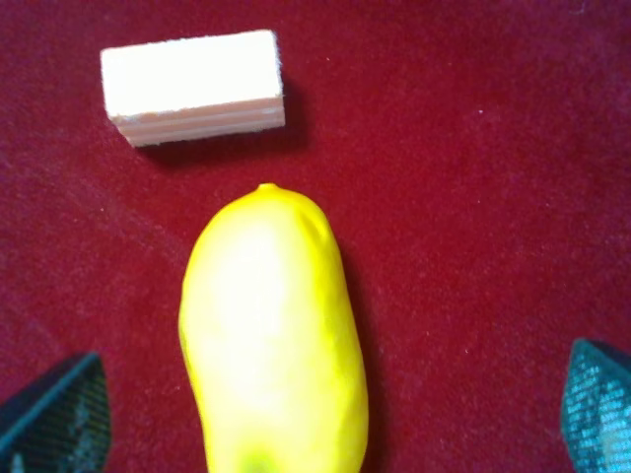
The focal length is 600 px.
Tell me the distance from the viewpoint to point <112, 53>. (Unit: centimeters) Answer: 22.1 centimeters
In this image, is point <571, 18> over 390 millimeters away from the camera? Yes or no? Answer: no
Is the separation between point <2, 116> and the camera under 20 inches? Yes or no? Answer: yes
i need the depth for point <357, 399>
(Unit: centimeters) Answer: 19.8 centimeters
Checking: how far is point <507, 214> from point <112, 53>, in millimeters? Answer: 167 millimeters
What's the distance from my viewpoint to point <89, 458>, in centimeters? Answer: 10.0 centimeters
